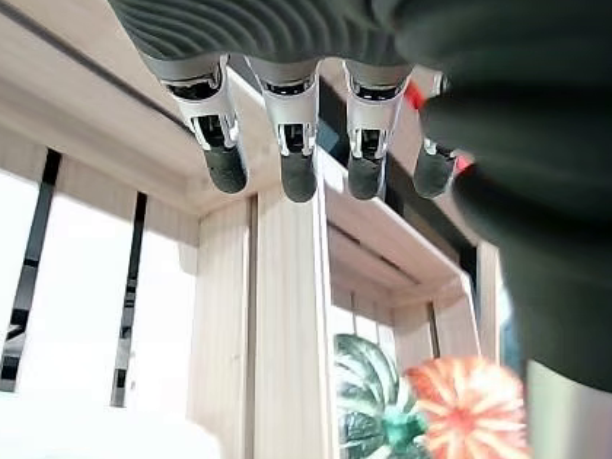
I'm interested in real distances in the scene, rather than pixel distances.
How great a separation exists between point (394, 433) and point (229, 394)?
0.521 feet

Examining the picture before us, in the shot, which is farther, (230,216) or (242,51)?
(230,216)

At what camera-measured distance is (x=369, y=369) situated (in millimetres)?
428

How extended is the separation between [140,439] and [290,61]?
10.46 inches

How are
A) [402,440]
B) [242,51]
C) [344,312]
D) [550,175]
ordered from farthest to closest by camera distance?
[344,312], [402,440], [242,51], [550,175]

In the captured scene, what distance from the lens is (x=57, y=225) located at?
36.6 centimetres

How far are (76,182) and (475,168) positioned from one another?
1.280 feet

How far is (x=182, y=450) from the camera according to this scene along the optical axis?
30.1 cm

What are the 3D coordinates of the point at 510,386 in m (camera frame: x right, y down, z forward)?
(0.270, 0.207, 0.567)

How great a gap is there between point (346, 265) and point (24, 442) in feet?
1.666

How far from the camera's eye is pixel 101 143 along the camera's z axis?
0.416 meters

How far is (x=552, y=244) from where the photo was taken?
0.062m

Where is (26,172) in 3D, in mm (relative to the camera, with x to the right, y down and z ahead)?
(-206, -40, 362)

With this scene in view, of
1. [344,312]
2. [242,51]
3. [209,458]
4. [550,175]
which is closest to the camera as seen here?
[550,175]

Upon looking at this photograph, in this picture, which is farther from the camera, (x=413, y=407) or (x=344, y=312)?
(x=344, y=312)

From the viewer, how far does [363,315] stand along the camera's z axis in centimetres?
73.5

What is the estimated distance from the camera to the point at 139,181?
443mm

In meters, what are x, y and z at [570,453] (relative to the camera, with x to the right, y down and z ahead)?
(0.049, 0.041, 0.077)

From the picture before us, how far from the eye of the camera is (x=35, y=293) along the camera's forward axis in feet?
1.096

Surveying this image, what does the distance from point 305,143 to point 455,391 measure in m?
0.490

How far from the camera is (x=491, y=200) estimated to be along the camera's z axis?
0.066 m

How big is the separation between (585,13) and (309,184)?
0.137m
